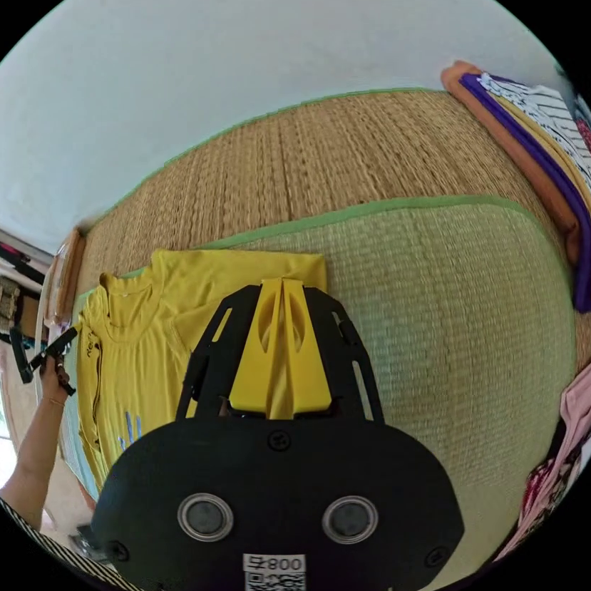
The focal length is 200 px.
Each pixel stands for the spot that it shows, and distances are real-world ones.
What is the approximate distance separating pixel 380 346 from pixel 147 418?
1.253ft

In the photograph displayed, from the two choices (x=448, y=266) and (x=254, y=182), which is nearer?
(x=448, y=266)

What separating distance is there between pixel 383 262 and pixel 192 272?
262 mm

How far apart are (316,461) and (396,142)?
14.80 inches

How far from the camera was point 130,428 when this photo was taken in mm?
260

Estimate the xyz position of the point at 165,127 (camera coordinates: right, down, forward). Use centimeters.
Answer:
(-30.4, -40.3, 30.6)

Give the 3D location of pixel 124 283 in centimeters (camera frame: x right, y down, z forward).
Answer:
(-37.0, -2.3, 33.4)

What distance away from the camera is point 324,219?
239 millimetres

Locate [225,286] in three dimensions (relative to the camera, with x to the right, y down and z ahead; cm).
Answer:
(-9.3, -1.1, 25.4)

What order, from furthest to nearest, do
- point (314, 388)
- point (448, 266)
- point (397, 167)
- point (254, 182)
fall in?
point (254, 182) > point (397, 167) > point (448, 266) > point (314, 388)

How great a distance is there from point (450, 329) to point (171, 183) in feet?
1.913

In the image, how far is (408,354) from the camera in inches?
7.03

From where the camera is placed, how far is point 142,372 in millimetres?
272

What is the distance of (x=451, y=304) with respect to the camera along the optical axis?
174 millimetres

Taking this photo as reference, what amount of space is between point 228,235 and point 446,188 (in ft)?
1.053

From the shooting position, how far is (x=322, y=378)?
0.069 meters

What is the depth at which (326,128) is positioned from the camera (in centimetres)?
27.6

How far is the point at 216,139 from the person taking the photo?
360 mm

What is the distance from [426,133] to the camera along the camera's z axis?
22.6cm

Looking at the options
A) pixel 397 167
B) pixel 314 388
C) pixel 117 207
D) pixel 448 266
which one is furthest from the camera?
pixel 117 207

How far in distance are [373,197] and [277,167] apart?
16.2 centimetres

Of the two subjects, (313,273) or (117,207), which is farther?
(117,207)

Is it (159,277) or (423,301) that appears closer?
(423,301)
